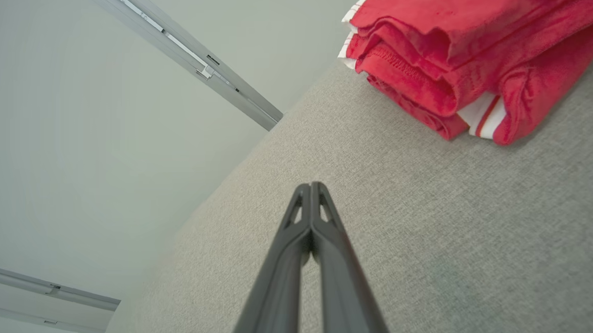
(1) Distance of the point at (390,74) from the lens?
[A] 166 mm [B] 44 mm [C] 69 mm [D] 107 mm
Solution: A
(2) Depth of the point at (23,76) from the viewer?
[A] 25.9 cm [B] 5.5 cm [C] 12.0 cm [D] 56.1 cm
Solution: D
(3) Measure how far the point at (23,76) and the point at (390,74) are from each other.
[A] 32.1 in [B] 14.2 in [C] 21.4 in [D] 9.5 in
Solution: A
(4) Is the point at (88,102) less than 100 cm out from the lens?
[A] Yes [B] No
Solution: A
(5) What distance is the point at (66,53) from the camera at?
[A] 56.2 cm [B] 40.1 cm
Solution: A
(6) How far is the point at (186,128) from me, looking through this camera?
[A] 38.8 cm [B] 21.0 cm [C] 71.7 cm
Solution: C
